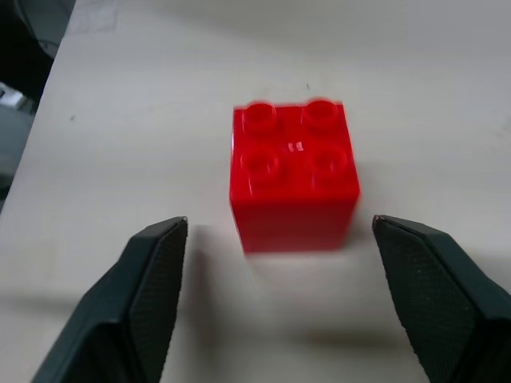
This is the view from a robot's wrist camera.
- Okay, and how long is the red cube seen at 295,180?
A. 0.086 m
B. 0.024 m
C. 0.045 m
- C.
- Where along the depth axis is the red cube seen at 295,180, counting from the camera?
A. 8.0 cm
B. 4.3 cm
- A.
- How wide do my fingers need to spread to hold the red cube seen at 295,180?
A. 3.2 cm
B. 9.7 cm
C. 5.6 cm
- A.
